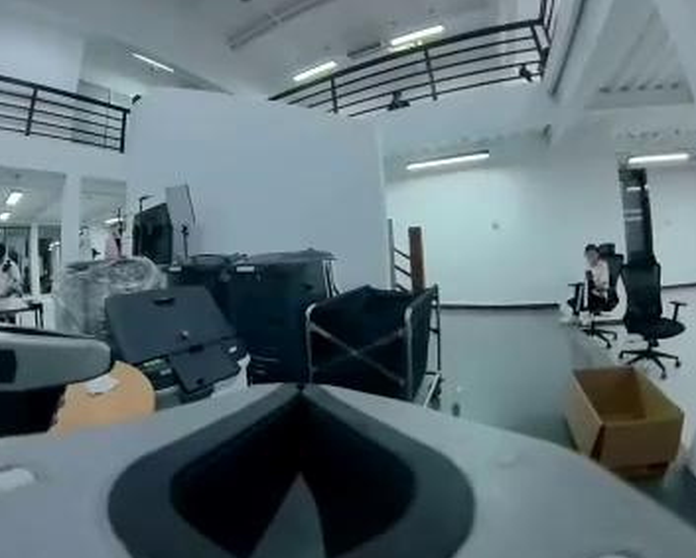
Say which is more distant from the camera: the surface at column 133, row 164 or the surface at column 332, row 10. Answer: the surface at column 332, row 10
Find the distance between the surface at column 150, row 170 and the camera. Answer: 10.2 ft
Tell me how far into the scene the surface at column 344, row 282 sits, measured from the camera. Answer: 7.4 ft
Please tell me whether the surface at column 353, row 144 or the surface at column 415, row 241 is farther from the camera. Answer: the surface at column 415, row 241
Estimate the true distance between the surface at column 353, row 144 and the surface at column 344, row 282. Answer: 3.5 ft
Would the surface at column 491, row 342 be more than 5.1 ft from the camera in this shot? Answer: yes
